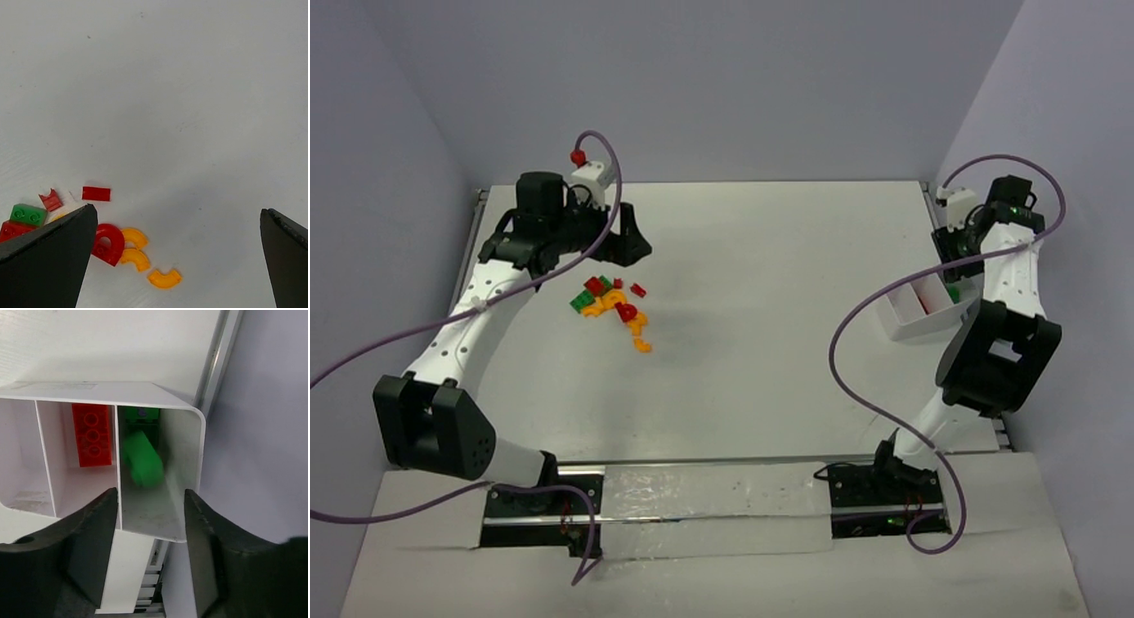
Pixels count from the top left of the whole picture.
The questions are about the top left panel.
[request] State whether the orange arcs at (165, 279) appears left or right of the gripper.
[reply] For the orange arcs at (165, 279), it's left.
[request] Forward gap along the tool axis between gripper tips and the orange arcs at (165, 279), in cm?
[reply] 5.3 centimetres along the approach axis.
